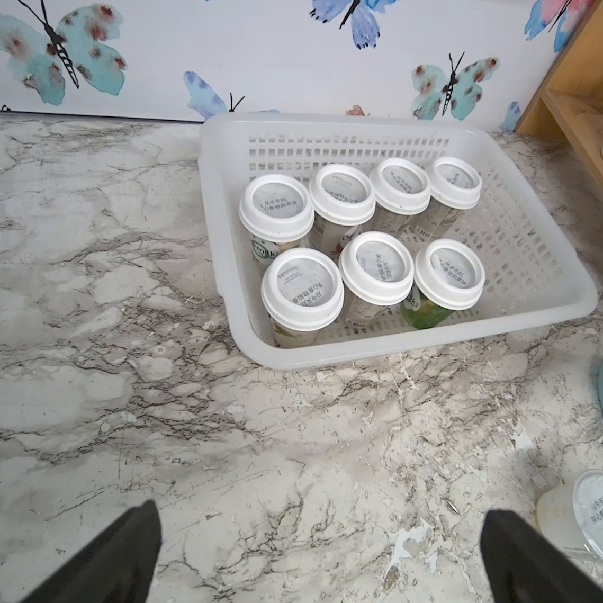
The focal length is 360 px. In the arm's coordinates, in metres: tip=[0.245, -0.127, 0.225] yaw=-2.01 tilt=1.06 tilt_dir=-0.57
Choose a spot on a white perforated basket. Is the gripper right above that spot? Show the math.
White perforated basket: at (538, 289)
Where the gripper would land: (259, 557)
Error right in the picture ≈ 0.258 m
Error up in the picture ≈ 0.215 m
Picture right, in the arm's axes = (cos(yaw), sin(yaw)) = (cos(-2.01), sin(-2.01)) = (-0.425, -0.905)
Picture up, in the arm's axes = (-sin(yaw), cos(yaw)) = (0.905, -0.425)
Move = error right × picture right + error up × picture up = 0.258 × (-0.425, -0.905) + 0.215 × (0.905, -0.425) = (0.085, -0.325) m
New position = tip + move = (0.245, -0.127) + (0.085, -0.325) = (0.330, -0.452) m
Distance to move = √(0.085² + (-0.325)²) = 0.336 m
Lined up (within 0.02 m)? 0.336 ≥ 0.02, so no
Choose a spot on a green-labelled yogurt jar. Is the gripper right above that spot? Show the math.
Green-labelled yogurt jar: at (447, 289)
Where the gripper would land: (259, 557)
Error right in the picture ≈ 0.140 m
Error up in the picture ≈ 0.183 m
Picture right, in the arm's axes = (cos(yaw), sin(yaw)) = (cos(-2.01), sin(-2.01)) = (-0.425, -0.905)
Picture up, in the arm's axes = (-sin(yaw), cos(yaw)) = (0.905, -0.425)
Move = error right × picture right + error up × picture up = 0.140 × (-0.425, -0.905) + 0.183 × (0.905, -0.425) = (0.106, -0.204) m
New position = tip + move = (0.245, -0.127) + (0.106, -0.204) = (0.351, -0.331) m
Distance to move = √(0.106² + (-0.204)²) = 0.230 m
Lined up (within 0.02 m)? 0.230 ≥ 0.02, so no
